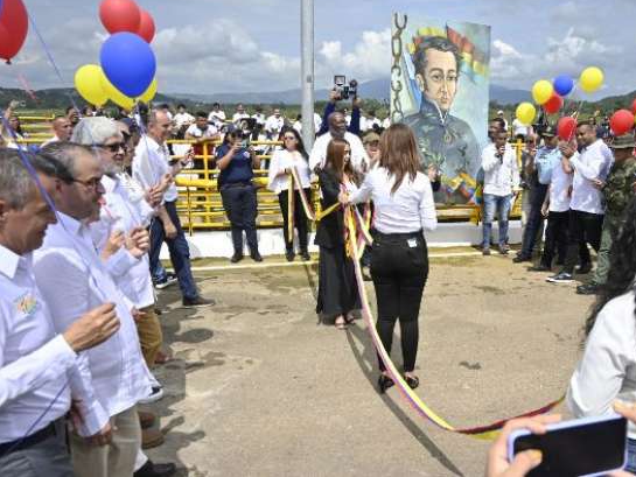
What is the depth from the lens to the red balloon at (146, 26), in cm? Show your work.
Opposite edges: (148, 12), (146, 41)
Real span across the view ~ 28.5 cm
Span in pixels = sqrt((148 - 146)**2 + (41 - 12)**2) = 29 px
Focal length ~ 560 px
Distance = focal length * real span / span in pixels = 560 * 28.5 / 29 = 550.3 cm
